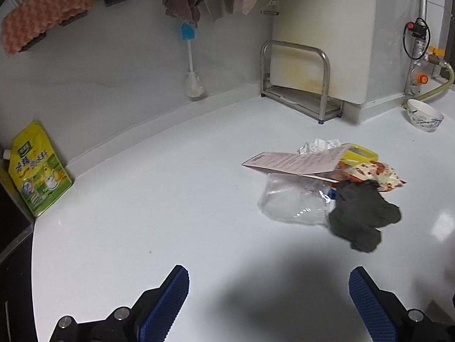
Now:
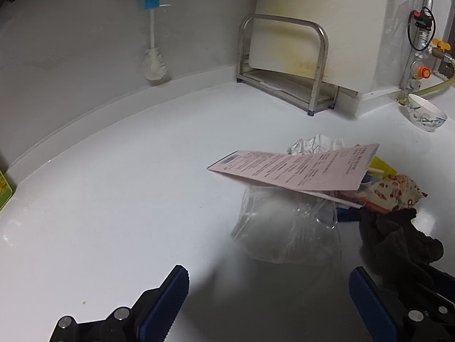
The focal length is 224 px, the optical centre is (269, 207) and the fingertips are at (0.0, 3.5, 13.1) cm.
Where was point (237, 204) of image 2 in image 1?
[261, 186]
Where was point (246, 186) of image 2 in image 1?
[268, 174]
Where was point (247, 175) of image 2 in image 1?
[268, 167]
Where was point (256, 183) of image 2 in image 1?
[274, 171]
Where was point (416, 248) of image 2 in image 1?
[375, 212]
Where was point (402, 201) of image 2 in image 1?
[380, 181]
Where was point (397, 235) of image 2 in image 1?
[355, 201]
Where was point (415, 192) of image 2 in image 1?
[394, 178]
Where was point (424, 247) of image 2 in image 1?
[384, 211]
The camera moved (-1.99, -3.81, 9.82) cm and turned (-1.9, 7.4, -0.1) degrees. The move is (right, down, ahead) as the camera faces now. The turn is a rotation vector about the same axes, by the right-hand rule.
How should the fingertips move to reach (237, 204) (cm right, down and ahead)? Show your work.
In image 1: (261, 186)
Lens distortion: small
Without the rotation = (261, 186) rotated by (1.9, -7.4, 0.1) degrees = (232, 178)
Disparity in y = 178 - 204 = -26 px
Pixels from centre = 178 - 207 = -29 px
Depth = (focal length * move down - pixels from centre * move ahead) / disparity = (224 * (-3.81) - (-29) * 9.82) / (-26) = (-853.44 - (-284.78)) / (-26) = -568.66 / (-26) = 21.9 cm
Right of the camera = (x - centre x) * depth / focal length = (237 - 269) * 21.9 / 224 = -3.1 cm
Down from the camera = (y - centre y) * depth / focal length = (204 - 207) * 21.9 / 224 = -0.3 cm
From the fingertips = (right, down, depth) - fingertips = (-3.1, -0.3, 21.9) - (0.0, 3.5, 13.1) = (-3.1, -3.8, 8.8) cm
Between the fingers? no
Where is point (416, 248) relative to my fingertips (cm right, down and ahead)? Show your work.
In image 1: (375, 212)
Lens distortion: too large to triangulate
Estimated depth ≈ 17.3 cm
Right of the camera ≈ 13.6 cm
Down from the camera ≈ 3.8 cm
From the fingertips = (right, down, depth) - fingertips = (13.6, 3.8, 17.3) - (0.0, 3.5, 13.1) = (13.6, 0.3, 4.2) cm
Between the fingers? no
